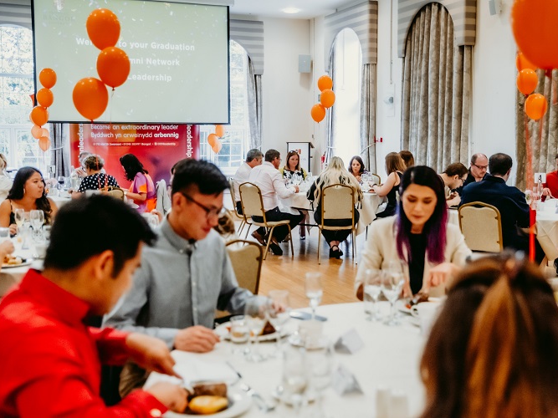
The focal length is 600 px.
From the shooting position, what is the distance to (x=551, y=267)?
262 inches

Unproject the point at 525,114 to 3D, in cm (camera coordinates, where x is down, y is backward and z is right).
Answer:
(-110, -701, 288)

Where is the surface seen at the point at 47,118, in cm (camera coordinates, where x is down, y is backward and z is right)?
(-137, -906, -350)

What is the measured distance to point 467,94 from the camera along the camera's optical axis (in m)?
8.54

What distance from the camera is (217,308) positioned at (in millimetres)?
2462

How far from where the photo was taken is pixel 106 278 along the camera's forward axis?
4.55 ft

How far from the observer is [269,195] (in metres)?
7.57

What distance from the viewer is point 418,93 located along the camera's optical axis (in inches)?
371

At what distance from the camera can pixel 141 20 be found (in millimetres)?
9816

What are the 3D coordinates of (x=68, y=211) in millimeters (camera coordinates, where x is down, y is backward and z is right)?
(7, -1365, -480)

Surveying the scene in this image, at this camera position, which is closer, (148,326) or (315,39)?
(148,326)

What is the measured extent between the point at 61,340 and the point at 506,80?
306 inches

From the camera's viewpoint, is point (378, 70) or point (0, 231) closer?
point (0, 231)

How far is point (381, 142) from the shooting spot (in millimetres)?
10652

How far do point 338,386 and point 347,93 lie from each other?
10.6 m

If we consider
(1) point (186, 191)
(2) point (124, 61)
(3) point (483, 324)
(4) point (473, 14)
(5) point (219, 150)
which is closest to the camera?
(3) point (483, 324)

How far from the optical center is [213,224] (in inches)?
85.8

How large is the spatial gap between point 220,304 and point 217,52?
8514mm

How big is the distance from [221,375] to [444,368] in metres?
0.93

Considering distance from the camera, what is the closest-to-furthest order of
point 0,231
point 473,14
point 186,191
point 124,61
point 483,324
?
point 483,324 < point 186,191 < point 0,231 < point 124,61 < point 473,14

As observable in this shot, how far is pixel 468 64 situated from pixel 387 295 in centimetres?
719

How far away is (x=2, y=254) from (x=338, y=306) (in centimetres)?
171

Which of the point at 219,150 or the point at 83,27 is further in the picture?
the point at 219,150
